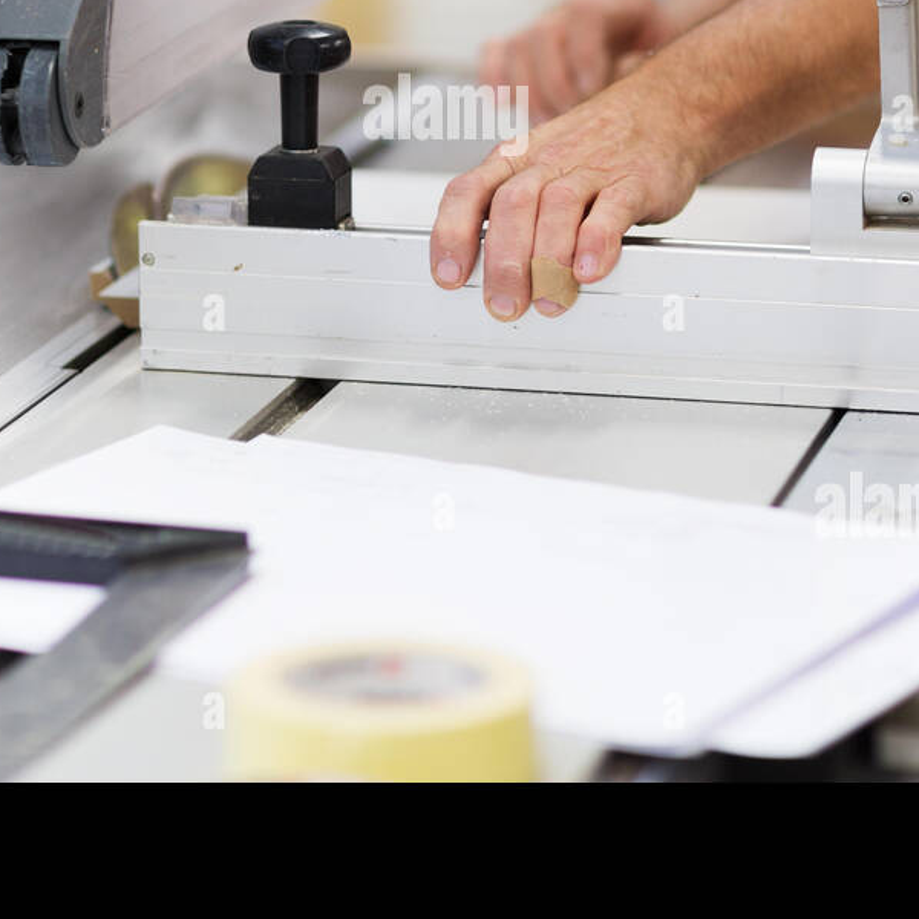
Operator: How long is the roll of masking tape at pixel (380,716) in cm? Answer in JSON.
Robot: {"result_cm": 12}
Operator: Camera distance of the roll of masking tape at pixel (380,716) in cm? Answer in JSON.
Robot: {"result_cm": 136}
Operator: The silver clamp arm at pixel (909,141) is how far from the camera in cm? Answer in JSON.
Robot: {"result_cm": 177}
